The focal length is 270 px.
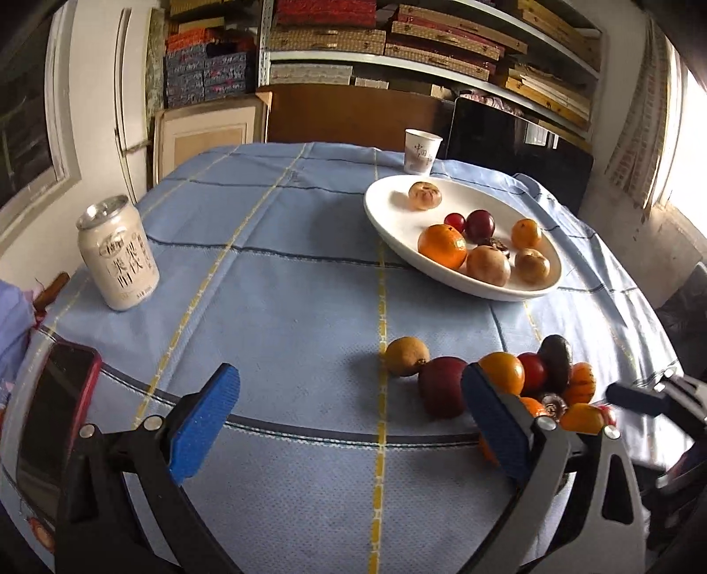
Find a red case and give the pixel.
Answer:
[58, 415]

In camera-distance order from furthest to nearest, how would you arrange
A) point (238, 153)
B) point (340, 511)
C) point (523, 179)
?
point (523, 179) > point (238, 153) > point (340, 511)

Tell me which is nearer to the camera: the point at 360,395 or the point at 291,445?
the point at 291,445

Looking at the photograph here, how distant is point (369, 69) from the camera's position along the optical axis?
40.47 inches

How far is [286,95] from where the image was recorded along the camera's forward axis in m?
1.020

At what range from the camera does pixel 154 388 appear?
146 mm

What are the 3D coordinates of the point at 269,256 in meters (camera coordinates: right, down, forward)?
(-0.079, -0.034, 0.259)

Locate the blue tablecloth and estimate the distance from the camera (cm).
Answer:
(287, 309), 21.3 cm

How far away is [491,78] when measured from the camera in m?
0.926

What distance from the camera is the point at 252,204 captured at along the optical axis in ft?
1.096

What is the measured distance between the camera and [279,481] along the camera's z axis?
12.0cm

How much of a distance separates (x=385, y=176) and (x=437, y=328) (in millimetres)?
345

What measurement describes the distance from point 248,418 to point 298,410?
0.032 metres

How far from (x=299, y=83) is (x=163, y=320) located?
1.290 metres

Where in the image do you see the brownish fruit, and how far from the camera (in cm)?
(407, 356), 16.7 cm

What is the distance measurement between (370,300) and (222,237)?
177mm

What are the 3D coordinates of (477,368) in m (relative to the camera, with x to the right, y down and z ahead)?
(0.053, 0.032, 0.101)

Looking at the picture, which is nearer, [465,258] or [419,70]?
[465,258]

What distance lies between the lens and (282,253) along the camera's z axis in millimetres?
264

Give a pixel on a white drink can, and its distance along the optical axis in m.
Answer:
[117, 254], 0.154 m

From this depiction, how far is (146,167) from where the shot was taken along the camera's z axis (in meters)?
1.078
